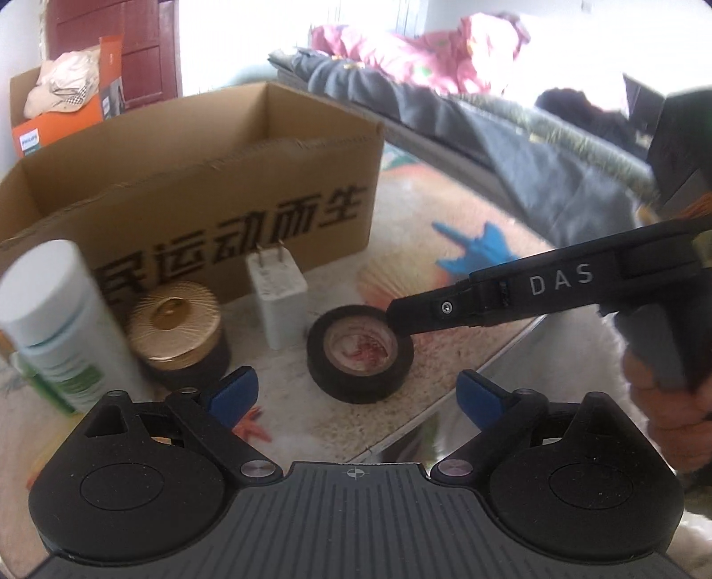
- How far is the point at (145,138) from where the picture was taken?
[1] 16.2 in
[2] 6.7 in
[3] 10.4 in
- [3] 10.4 in
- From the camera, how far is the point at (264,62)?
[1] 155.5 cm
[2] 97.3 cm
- [1] 155.5 cm
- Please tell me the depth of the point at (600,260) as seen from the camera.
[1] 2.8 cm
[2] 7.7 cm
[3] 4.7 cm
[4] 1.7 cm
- [2] 7.7 cm
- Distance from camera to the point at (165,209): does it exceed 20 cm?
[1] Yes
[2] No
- [2] No
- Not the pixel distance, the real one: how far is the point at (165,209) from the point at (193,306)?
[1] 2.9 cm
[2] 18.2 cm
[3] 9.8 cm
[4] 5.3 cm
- [4] 5.3 cm
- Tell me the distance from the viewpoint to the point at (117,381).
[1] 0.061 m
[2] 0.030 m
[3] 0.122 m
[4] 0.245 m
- [3] 0.122 m
